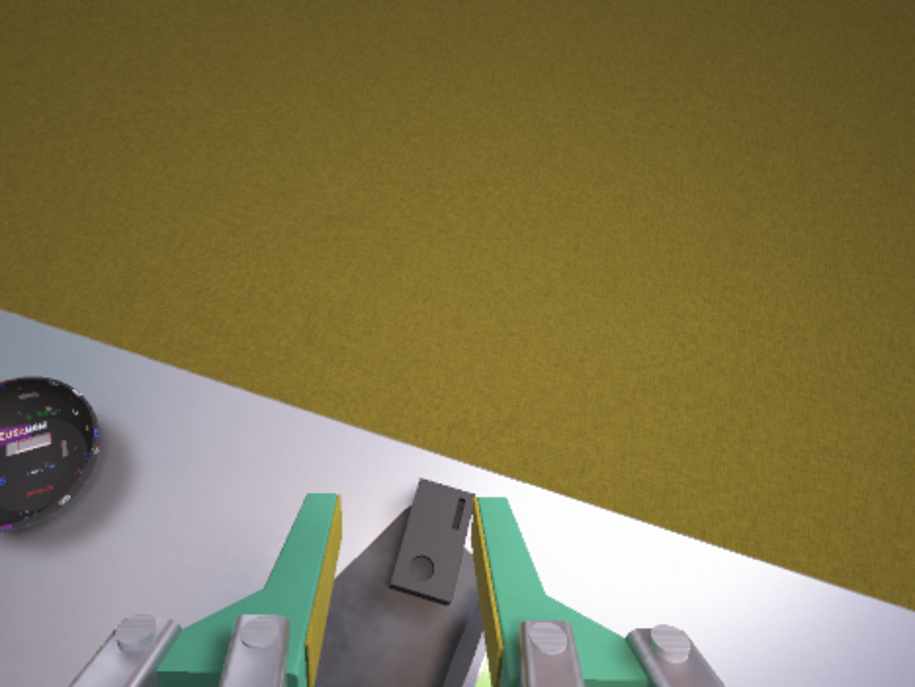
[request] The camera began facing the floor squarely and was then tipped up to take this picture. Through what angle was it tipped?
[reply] 31°
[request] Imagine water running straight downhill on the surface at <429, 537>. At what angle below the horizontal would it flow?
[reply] 0°
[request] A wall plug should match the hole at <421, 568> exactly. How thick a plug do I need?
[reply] 1.5 centimeters
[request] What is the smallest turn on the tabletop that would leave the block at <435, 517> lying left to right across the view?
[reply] 76°
